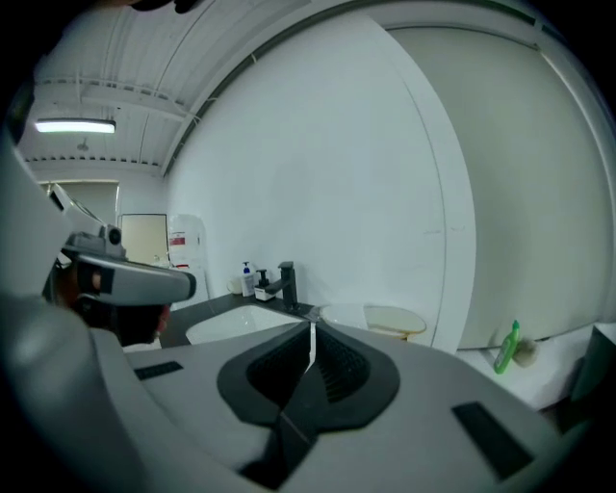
Looking at this photo, what's the depth of pixel (212, 194)?

0.974 m

Measure how much further back pixel (242, 197) is relative to pixel (405, 216).

0.383 m

What's the depth of pixel (225, 252) in this frame?

0.876 m

In three-dimensional space, how far apart are pixel (239, 221) and pixel (242, 197)?

0.139 m

Which is closer to the camera if you compare pixel (366, 191) and pixel (239, 221)?

Pixel (366, 191)

